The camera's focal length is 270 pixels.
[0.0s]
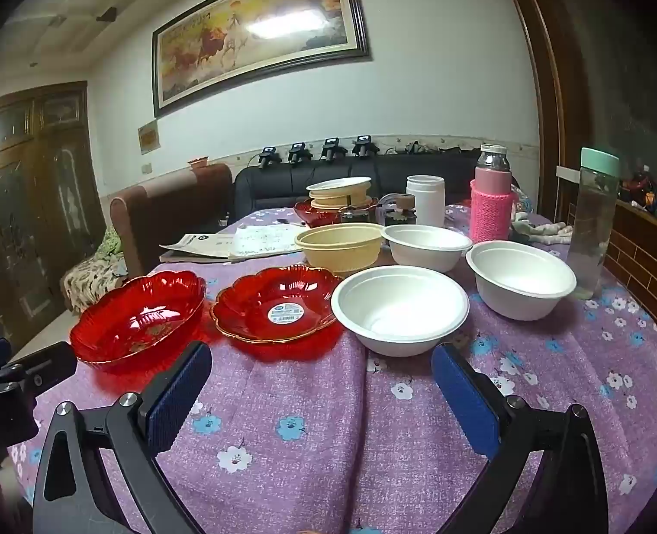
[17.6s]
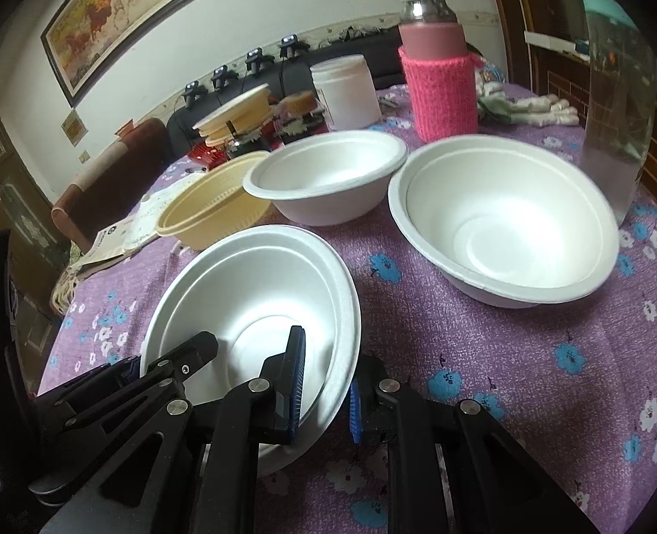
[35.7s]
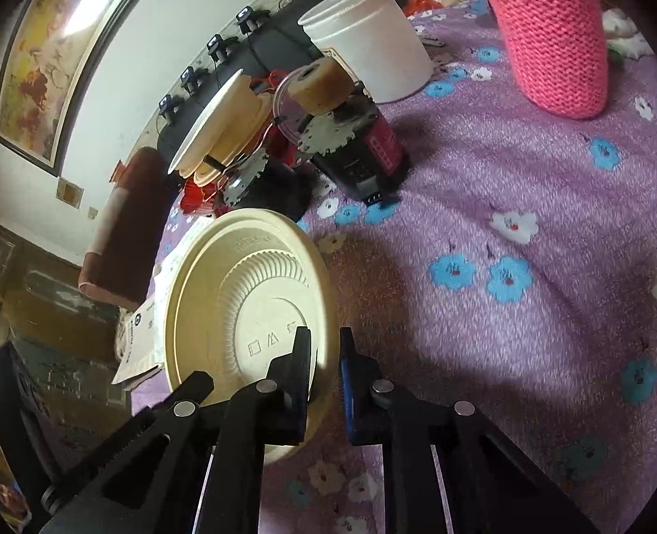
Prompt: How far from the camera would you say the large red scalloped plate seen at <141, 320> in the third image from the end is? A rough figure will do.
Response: 12in.

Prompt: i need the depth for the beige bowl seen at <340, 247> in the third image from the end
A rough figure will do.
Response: 14in.

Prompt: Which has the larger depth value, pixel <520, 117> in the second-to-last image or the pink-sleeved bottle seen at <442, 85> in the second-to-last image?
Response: Pixel <520, 117> in the second-to-last image.

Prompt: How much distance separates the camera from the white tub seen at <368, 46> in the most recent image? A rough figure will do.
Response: 6in.

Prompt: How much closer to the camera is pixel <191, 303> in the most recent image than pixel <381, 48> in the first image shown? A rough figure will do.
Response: 44in.

